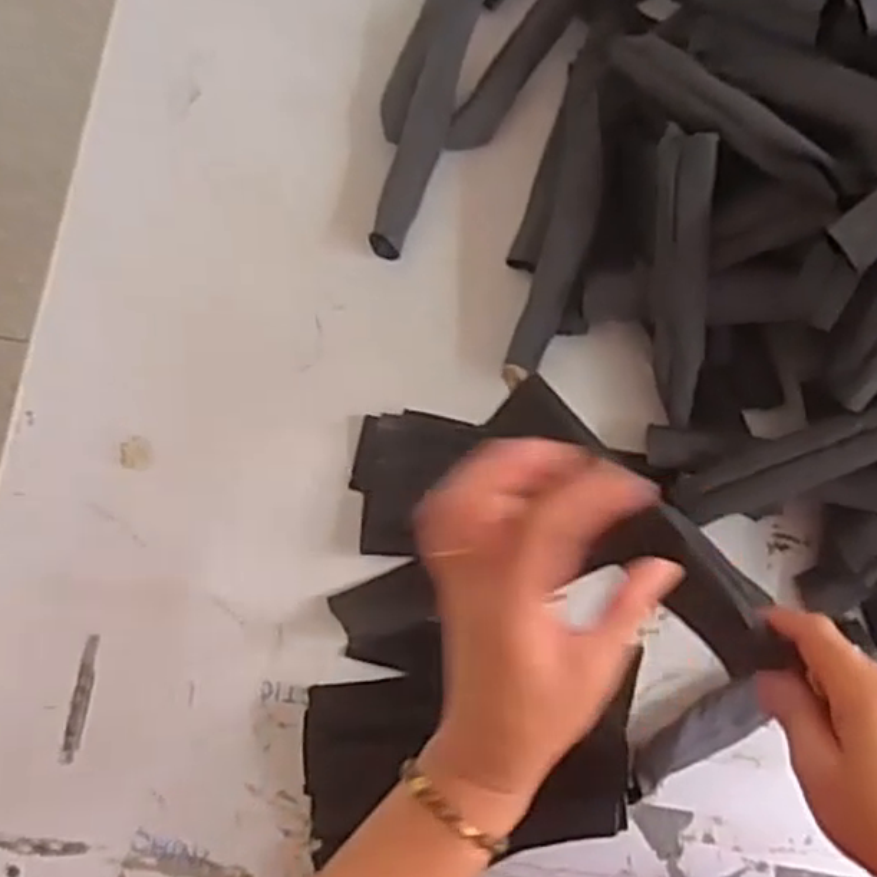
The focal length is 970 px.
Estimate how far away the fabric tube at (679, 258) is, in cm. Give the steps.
Opposite edges: (686, 132), (673, 426)
Actual size ≈ 18.4 cm
Size in pixels = √((686 - 673)² + (426 - 132)²) = 294 px
Distance = focal length × actual size / size in pixels = 970 × 18.4 / 294 = 60.7 cm
